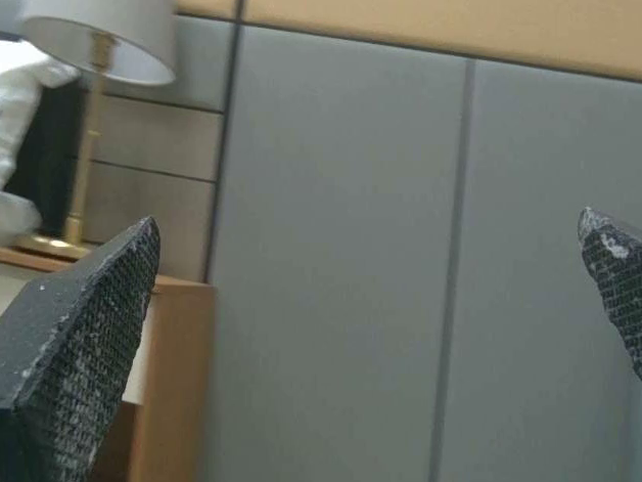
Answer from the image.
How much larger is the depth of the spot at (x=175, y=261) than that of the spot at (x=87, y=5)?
242 mm

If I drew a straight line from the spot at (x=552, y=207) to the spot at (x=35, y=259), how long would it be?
1013 mm

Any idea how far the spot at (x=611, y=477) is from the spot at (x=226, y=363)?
821 mm

